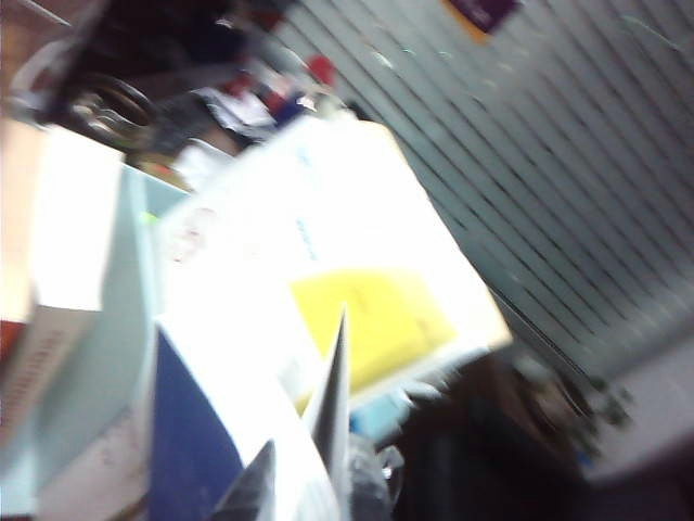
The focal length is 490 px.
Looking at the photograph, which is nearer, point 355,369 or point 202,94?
point 355,369

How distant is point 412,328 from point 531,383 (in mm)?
1584

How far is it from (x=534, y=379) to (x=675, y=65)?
1056 mm

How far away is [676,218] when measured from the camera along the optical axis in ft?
5.252

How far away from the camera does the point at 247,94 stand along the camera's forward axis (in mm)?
1220

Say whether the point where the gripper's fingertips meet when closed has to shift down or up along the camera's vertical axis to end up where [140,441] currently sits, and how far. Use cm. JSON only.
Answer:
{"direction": "down", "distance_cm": 7.0}

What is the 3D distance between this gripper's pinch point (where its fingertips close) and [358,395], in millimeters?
193

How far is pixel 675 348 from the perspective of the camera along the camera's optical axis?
1.707 meters

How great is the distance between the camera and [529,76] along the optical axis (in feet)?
4.716

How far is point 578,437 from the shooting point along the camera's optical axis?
1635 millimetres

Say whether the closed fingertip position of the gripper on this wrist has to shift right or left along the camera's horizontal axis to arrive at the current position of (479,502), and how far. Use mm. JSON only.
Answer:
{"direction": "right", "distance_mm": 323}

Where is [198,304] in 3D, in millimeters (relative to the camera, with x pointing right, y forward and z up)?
(-101, 318, -27)

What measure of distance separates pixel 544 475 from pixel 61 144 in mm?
1514

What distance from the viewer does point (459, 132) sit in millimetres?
1518

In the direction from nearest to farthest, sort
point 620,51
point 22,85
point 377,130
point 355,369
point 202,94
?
point 355,369, point 377,130, point 22,85, point 202,94, point 620,51

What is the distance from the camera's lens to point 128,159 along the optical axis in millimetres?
515

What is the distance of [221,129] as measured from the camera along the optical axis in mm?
1022

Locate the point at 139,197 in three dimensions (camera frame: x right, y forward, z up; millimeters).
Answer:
(-171, 390, 51)

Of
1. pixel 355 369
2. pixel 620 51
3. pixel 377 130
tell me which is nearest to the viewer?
pixel 355 369

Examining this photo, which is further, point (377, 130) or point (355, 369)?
point (377, 130)

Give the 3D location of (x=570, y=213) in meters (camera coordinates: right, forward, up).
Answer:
(0.700, 1.612, 0.158)

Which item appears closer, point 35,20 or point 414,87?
point 35,20

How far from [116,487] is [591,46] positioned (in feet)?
5.079

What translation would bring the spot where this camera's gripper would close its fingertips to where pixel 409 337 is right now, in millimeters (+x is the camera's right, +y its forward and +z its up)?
(39, 185, -5)

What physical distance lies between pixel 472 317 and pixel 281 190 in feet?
0.564

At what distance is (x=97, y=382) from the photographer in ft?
1.099

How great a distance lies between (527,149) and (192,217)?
1.368 meters
